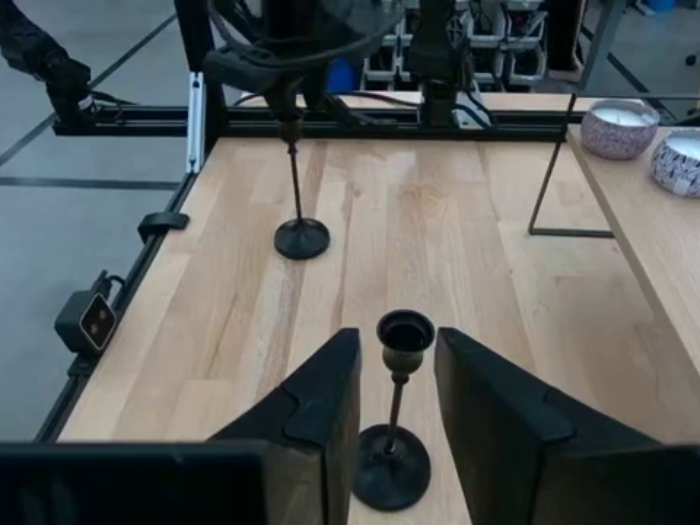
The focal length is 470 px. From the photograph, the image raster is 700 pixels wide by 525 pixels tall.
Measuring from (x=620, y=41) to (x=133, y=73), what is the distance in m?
3.744

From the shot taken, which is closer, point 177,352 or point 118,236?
point 177,352

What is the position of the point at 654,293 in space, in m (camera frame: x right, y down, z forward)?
(0.207, 0.021, 0.317)

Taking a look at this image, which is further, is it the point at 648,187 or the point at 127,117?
the point at 127,117

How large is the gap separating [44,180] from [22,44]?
1.978 m

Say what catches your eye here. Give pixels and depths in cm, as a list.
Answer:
- candle stick holders (391, 470): 36.5 cm

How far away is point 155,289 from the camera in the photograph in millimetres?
531

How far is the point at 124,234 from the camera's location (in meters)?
2.039

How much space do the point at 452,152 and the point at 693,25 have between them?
4551 mm

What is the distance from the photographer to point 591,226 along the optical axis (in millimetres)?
599

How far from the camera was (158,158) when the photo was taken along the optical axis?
2518mm

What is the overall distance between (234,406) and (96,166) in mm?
2463

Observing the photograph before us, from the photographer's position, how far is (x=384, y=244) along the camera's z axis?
1.909ft

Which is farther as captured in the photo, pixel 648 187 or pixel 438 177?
pixel 438 177

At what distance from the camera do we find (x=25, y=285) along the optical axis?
1.810m

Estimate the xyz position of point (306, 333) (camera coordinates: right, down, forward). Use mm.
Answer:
(-44, 72, 481)

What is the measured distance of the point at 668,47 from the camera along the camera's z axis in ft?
11.663

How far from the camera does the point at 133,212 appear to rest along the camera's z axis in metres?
2.158
